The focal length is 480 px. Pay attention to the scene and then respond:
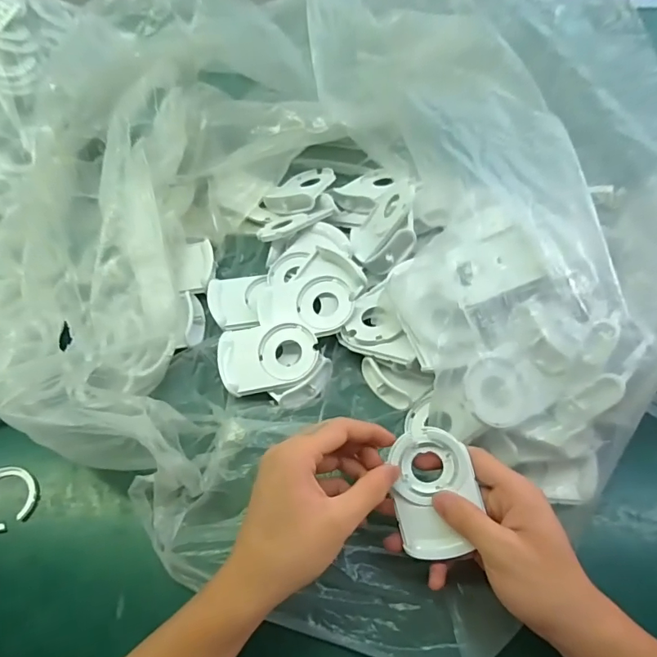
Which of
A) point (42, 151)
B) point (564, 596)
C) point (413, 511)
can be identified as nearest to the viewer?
point (564, 596)

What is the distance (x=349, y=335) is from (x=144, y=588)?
256 millimetres

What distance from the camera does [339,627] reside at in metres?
0.303

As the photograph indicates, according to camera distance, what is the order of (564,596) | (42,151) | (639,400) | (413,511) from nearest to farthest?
(564,596) → (413,511) → (639,400) → (42,151)

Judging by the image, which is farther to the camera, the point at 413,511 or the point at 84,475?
the point at 84,475

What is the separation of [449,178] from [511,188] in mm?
49

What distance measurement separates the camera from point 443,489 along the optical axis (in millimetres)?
307

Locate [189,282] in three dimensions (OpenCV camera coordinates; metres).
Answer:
(-0.133, -0.039, 0.473)

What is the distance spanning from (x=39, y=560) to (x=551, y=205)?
18.87 inches

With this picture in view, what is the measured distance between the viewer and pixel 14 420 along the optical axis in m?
0.309

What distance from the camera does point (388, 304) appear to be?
16.14 inches

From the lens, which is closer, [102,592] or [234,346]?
[102,592]

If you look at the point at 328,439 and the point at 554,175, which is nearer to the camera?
the point at 328,439

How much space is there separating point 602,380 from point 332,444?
192mm

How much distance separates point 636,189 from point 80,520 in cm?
53.1

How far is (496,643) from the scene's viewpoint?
0.959 ft

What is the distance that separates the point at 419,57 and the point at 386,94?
0.047 m

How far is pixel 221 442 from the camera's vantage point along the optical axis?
0.356 m

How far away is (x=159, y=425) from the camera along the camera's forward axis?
349 mm

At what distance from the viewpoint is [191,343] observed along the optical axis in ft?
1.454

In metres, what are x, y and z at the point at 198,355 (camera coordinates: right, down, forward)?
(-0.115, 0.028, 0.427)

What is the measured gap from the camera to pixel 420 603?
30.9 cm

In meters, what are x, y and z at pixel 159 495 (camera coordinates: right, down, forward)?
(-0.128, 0.129, 0.348)
